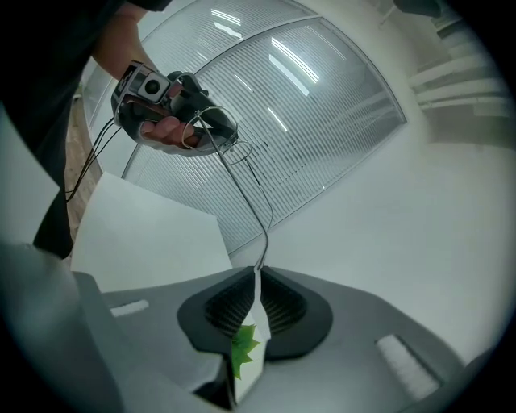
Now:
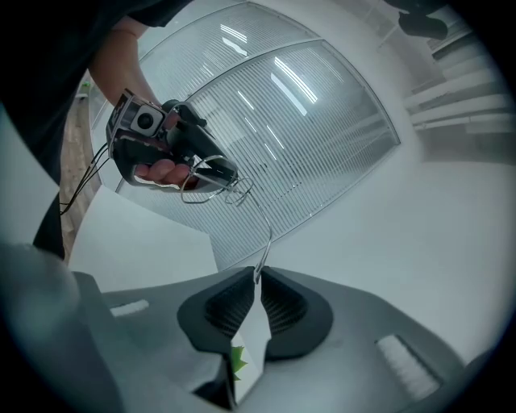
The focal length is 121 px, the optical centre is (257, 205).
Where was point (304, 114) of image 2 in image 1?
[306, 94]
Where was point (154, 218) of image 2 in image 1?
[158, 203]
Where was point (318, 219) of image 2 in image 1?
[323, 200]
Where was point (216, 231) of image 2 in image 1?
[221, 216]
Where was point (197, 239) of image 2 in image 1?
[202, 224]
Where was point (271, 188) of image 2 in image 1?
[274, 170]
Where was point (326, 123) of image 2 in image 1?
[328, 103]
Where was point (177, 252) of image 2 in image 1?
[183, 236]
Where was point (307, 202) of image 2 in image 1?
[312, 183]
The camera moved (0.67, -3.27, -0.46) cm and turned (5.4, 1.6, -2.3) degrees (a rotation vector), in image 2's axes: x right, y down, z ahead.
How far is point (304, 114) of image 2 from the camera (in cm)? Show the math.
In image 1: (306, 94)
Lens distortion: too large to triangulate
Estimated depth ≈ 58.6 cm
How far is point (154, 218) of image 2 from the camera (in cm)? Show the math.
In image 1: (158, 203)
Lens distortion: too large to triangulate
Estimated depth ≈ 36.2 cm
